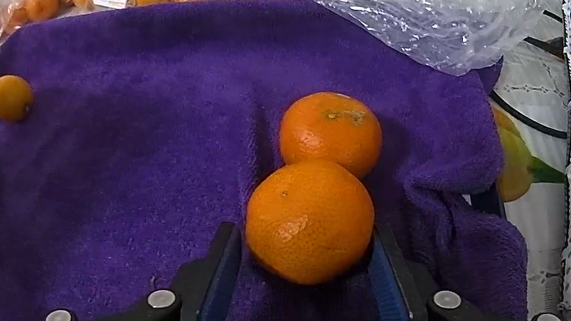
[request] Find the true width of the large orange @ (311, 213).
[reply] 3.9 centimeters
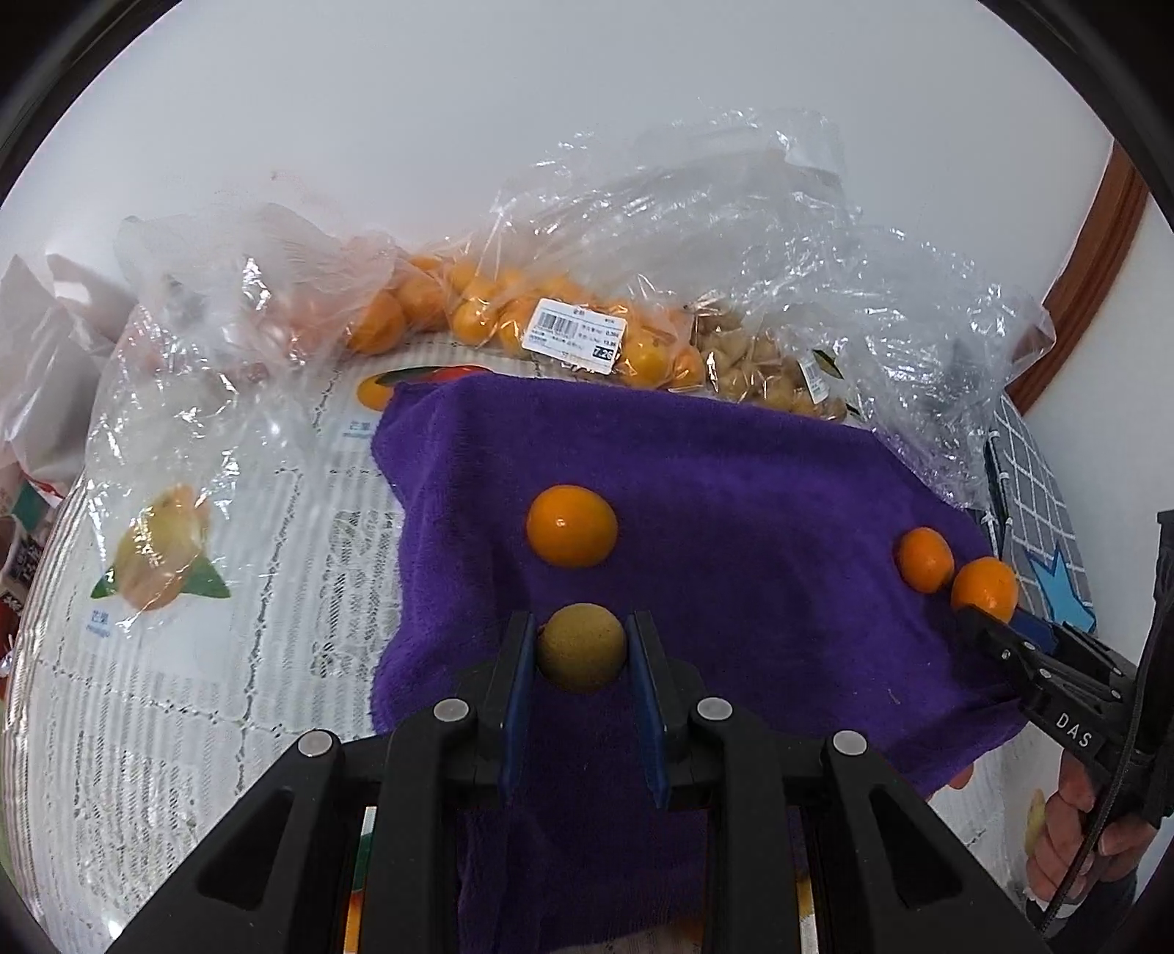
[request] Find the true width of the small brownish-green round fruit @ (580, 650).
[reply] 2.2 centimeters
